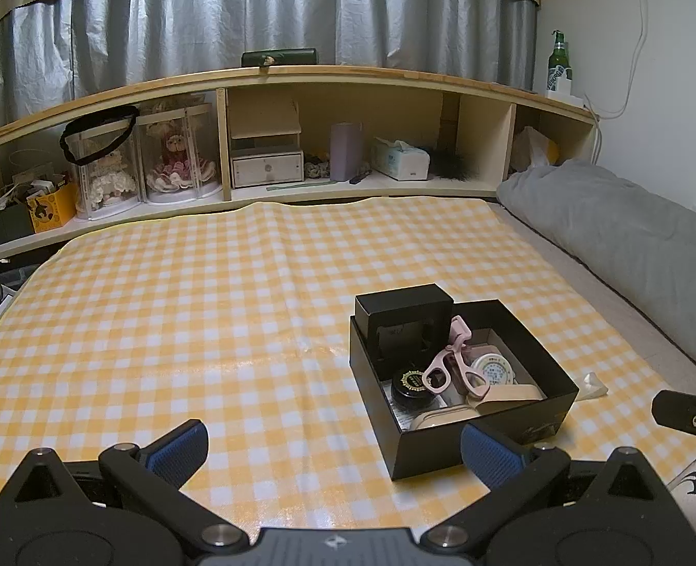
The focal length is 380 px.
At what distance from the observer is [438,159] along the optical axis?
1046mm

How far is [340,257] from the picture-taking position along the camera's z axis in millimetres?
654

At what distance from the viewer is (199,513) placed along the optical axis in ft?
0.201

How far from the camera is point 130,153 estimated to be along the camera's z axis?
29.73 inches

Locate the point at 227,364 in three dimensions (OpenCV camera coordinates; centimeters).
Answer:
(-14.2, 9.3, 42.8)

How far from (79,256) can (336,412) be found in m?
0.585

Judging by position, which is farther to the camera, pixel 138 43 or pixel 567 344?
pixel 138 43

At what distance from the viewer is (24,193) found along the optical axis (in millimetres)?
665

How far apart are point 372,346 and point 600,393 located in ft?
0.977

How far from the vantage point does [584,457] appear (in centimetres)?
31.5

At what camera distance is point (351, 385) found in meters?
0.418

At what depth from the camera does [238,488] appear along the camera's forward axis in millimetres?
288

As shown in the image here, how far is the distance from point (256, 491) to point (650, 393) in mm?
514

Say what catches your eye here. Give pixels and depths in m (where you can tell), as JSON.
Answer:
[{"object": "small black box", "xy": [403, 319], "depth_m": 0.390}, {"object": "wooden shelf", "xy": [336, 76], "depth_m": 0.706}, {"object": "black round jar", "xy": [410, 383], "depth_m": 0.376}, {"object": "black open box", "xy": [425, 448], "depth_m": 0.295}, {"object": "yellow checked cloth", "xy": [181, 319], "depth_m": 0.487}, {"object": "pink eyelash curler", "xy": [454, 365]}]

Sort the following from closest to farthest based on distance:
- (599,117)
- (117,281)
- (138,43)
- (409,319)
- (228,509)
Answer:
(228,509), (409,319), (117,281), (138,43), (599,117)

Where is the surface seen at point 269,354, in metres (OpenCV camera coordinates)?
(-0.094, 0.085, 0.451)

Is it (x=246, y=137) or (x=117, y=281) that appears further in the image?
(x=246, y=137)

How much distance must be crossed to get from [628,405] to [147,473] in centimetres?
52.1
